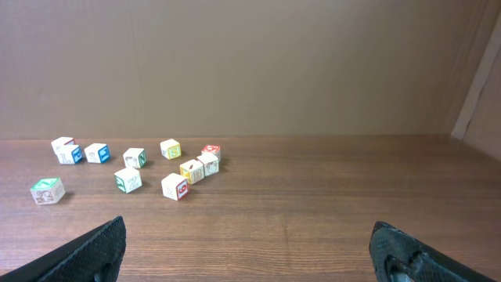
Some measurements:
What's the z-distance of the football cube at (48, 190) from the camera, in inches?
Depth: 15.5 inches.
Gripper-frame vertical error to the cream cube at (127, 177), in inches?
For the arm to point straight at the cream cube at (127, 177), its up/down shift in the gripper's own frame is 6.4 inches down.
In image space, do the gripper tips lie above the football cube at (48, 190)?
No.
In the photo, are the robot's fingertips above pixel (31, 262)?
Yes.
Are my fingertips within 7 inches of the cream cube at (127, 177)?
No
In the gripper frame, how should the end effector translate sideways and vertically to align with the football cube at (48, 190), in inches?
Move 12.4 inches to the left and 6.4 inches down.
